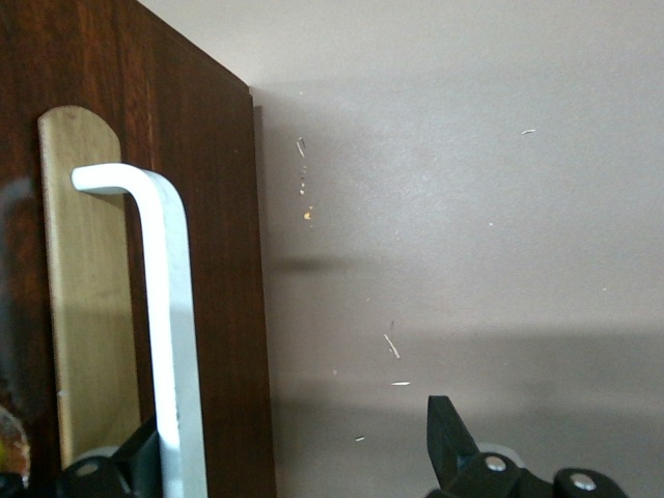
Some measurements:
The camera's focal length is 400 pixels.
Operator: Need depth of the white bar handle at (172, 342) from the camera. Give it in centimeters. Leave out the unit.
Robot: 12.1
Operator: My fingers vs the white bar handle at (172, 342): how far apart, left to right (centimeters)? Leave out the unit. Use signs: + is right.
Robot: -3.9
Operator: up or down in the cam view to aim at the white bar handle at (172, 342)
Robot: up
